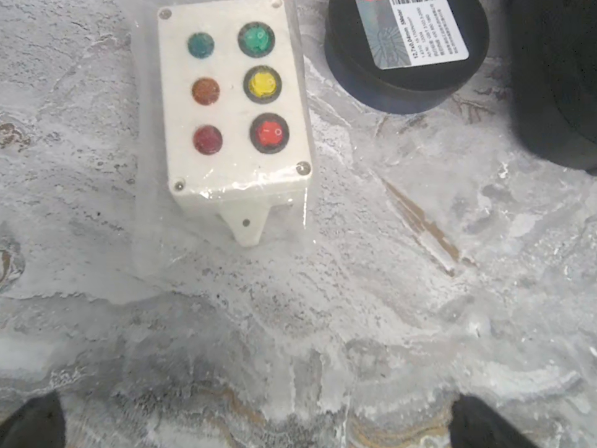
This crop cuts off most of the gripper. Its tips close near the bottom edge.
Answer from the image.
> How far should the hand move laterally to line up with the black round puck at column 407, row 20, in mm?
right by 78 mm
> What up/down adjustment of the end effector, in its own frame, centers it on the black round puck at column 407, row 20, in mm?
up by 64 mm
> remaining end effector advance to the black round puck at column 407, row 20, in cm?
roughly 16 cm
